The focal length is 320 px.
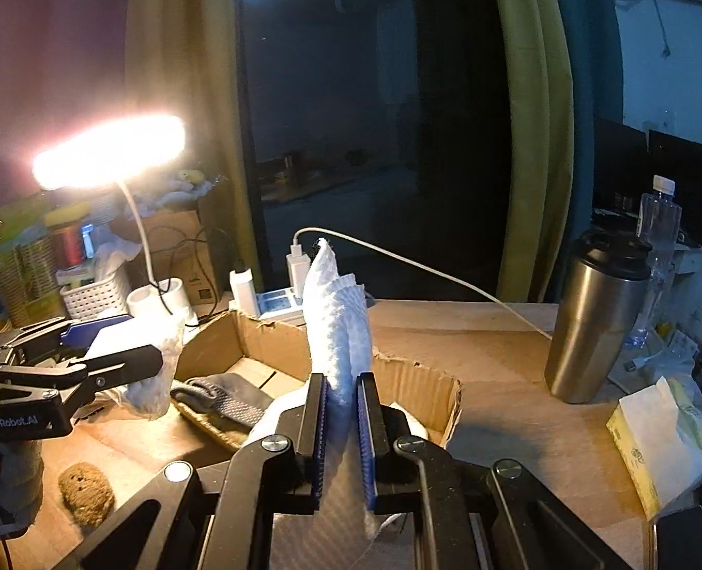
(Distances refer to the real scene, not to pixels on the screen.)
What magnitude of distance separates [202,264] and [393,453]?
1.543 ft

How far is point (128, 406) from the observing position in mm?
145

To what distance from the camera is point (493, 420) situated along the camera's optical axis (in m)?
0.26

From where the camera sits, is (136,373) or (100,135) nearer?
(136,373)

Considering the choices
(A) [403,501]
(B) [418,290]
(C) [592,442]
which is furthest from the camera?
(B) [418,290]

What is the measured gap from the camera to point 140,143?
22.1 centimetres

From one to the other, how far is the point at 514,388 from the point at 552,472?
0.363 ft

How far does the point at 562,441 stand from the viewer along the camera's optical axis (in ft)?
0.73

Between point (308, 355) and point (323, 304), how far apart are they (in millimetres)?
187

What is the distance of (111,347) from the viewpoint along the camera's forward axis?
0.15 metres

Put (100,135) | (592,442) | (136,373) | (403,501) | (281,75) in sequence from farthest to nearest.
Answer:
(281,75), (592,442), (100,135), (136,373), (403,501)

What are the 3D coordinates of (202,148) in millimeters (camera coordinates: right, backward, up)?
(-252, -469, 238)

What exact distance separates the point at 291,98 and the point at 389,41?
0.29 meters

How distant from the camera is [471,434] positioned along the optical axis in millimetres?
254

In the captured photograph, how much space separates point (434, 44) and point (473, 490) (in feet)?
2.91

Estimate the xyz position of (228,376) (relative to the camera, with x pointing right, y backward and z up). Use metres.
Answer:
(-0.134, -0.320, -0.100)

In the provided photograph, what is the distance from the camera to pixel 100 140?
0.628 ft

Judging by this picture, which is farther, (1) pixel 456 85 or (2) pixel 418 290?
(2) pixel 418 290

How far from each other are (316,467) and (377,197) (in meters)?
0.75

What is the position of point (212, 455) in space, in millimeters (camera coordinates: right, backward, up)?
(-129, -247, -159)

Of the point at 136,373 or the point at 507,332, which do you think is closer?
the point at 136,373

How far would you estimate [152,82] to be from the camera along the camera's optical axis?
1.306 ft

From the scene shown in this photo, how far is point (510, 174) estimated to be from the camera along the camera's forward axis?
733mm
